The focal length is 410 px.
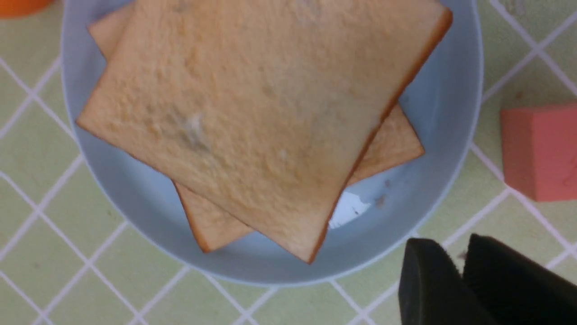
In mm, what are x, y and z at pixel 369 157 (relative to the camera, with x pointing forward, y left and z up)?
(181, -35, 5)

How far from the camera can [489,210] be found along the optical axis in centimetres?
19.4

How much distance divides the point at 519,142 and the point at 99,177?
191 millimetres

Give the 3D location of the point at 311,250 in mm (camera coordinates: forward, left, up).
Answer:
(173, -9, -35)

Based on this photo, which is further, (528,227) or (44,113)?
(44,113)

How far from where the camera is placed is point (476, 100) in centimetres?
16.7

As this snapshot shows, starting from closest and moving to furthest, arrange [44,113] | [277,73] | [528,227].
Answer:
[277,73] → [528,227] → [44,113]

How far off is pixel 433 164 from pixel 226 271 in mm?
111

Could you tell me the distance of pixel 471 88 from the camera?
16.9 centimetres

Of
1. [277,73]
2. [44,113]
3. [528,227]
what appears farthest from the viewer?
[44,113]

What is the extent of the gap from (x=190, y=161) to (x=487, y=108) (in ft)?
0.447

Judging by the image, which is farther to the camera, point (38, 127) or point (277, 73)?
point (38, 127)

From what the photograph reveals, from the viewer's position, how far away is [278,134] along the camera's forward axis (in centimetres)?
16.8

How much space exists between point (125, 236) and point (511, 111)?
0.205m

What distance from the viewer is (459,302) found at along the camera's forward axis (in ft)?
0.291

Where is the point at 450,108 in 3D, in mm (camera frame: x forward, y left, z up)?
(179, -69, 26)

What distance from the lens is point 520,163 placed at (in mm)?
169

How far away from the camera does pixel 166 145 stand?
0.578ft

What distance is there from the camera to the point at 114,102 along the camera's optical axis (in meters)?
0.178

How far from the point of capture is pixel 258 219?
6.93 inches

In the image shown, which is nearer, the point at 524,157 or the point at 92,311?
the point at 524,157

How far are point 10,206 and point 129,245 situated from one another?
7.8 centimetres

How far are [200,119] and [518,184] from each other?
0.452ft
